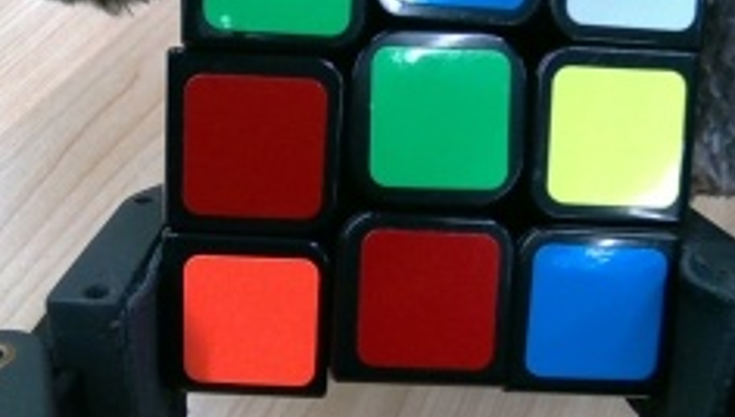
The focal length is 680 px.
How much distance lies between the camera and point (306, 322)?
8.3 centimetres

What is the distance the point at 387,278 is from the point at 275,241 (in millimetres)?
14

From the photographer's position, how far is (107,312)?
0.070m

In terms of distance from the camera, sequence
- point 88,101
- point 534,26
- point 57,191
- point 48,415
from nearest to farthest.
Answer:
point 48,415
point 534,26
point 57,191
point 88,101

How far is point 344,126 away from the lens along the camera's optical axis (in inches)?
3.19

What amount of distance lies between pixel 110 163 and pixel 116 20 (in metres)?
0.079

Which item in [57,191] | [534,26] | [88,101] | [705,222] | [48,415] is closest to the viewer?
[48,415]

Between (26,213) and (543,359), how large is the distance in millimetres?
175

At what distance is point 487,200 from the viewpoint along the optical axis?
0.082 metres

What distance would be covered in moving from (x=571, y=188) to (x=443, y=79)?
20 millimetres

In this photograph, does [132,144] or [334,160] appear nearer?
[334,160]

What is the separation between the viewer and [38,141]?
0.730ft

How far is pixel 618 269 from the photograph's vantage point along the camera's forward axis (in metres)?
0.084

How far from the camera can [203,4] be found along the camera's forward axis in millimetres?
78

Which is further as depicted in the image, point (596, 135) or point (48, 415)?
point (596, 135)

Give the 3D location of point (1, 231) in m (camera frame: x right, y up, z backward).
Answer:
(-0.111, -0.007, -0.199)

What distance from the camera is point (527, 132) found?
8.3cm

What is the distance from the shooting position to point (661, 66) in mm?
82

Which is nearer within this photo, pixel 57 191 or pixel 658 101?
pixel 658 101

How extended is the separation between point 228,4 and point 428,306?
0.043 metres

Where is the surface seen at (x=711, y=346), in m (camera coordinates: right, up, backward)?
(0.038, -0.016, -0.078)

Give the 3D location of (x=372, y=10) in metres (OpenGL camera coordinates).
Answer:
(0.000, 0.023, -0.080)
